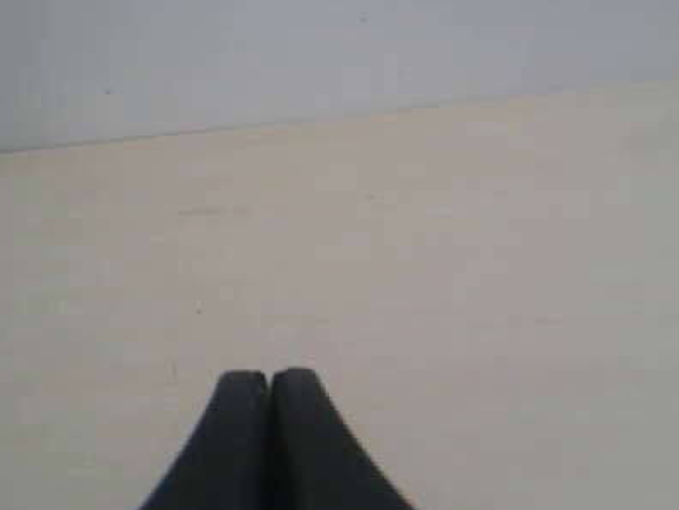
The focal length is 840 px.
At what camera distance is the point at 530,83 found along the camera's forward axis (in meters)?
0.693

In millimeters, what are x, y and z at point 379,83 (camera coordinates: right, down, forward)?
(32, -137, 671)

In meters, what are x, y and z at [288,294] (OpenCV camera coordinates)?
(-0.028, 0.022, 0.470)

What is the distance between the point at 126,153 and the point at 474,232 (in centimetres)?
28.2

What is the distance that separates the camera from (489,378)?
1.332 feet

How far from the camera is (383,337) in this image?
43.4 cm

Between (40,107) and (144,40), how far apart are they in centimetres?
10.0

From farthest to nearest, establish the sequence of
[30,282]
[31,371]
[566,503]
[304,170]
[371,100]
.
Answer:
[371,100] > [304,170] > [30,282] > [31,371] > [566,503]

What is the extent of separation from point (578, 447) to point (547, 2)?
1.329 feet

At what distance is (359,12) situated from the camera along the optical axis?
63.9 centimetres

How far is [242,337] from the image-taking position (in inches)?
17.22

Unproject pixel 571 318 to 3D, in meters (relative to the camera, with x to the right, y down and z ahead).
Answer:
(0.116, 0.031, 0.443)

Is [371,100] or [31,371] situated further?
[371,100]

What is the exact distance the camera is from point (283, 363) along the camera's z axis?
1.285 ft

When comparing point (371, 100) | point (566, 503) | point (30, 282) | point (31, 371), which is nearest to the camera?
point (566, 503)

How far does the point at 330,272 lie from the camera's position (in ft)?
1.597

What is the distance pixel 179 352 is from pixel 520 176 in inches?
10.76

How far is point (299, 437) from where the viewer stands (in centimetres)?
9.8

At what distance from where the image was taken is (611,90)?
2.284 feet

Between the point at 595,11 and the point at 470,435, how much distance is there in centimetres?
42.3

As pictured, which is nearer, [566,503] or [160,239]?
[566,503]

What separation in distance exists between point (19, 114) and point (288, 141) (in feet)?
0.702

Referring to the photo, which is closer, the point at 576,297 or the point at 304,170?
the point at 576,297
